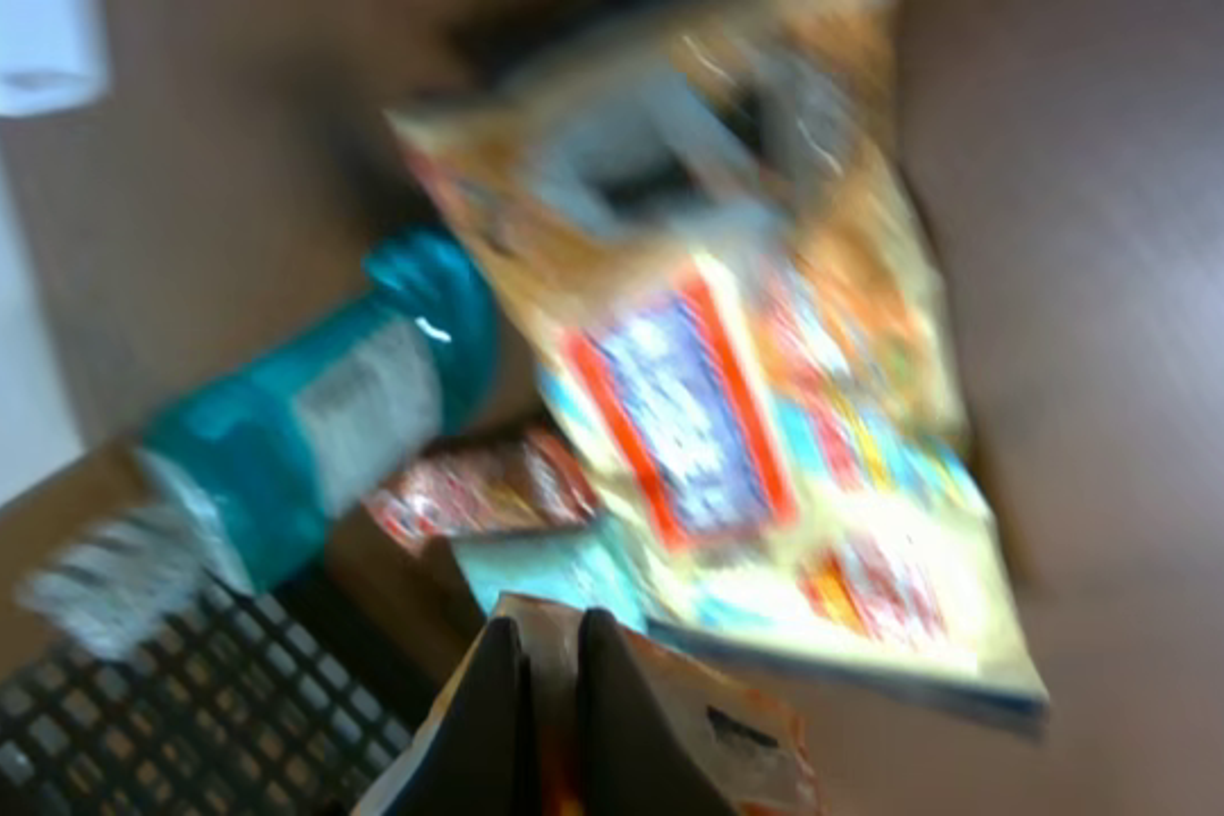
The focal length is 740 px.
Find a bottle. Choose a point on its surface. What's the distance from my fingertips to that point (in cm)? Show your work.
Where the fingertips would meet: at (533, 674), depth ≈ 9.5 cm
Bottle: at (266, 452), depth ≈ 22.5 cm
Forward = object depth - fingertip depth = 22.5 - 9.5 = 13.0 cm
Right of the fingertips ≈ -8.2 cm
Down from the fingertips ≈ -2.0 cm
Distance = √(forward² + right² + down²) = √(13.0² + (-8.2)² + (-2.0)²) = 15.5 cm
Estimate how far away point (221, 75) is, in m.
0.306
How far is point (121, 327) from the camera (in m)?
0.565
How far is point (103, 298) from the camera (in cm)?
55.2
